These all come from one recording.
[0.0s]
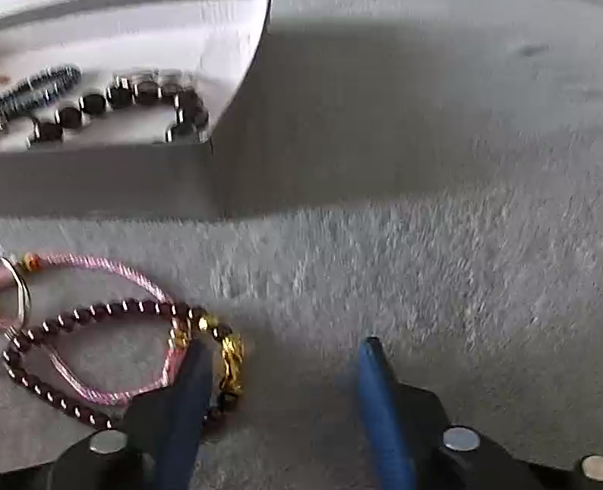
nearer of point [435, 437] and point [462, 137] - Point [435, 437]
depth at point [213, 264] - 15.6 cm
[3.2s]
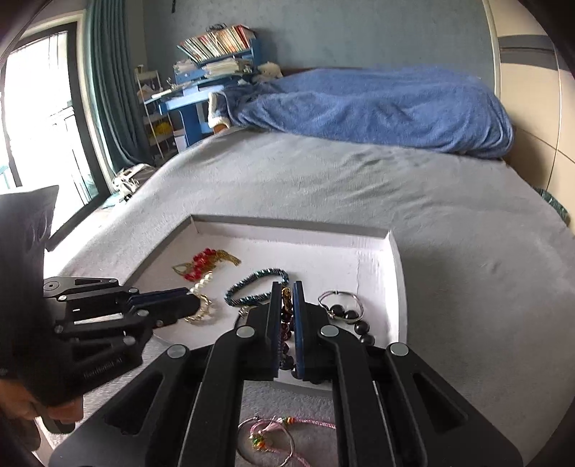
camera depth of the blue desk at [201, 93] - 120.3 cm
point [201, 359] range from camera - 6.8 cm
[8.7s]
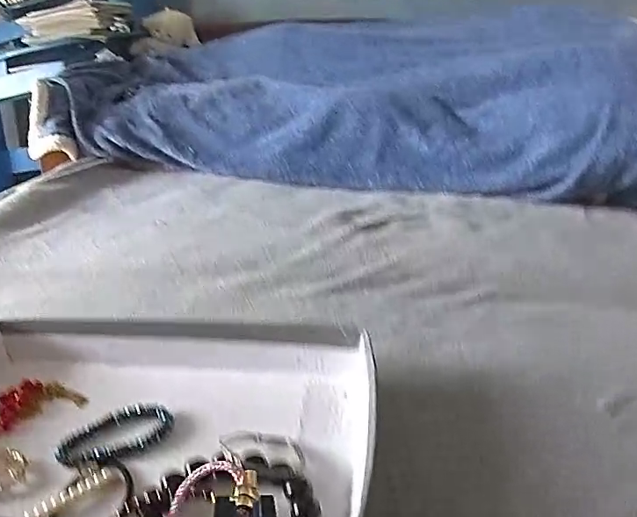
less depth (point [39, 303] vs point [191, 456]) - Point [191, 456]
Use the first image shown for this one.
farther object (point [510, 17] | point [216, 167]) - Point [510, 17]
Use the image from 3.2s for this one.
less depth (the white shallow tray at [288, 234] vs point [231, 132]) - The white shallow tray at [288, 234]
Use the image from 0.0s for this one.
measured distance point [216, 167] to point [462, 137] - 11.8 cm
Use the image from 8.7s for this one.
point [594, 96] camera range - 86.6 cm
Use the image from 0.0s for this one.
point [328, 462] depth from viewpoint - 11.0 cm
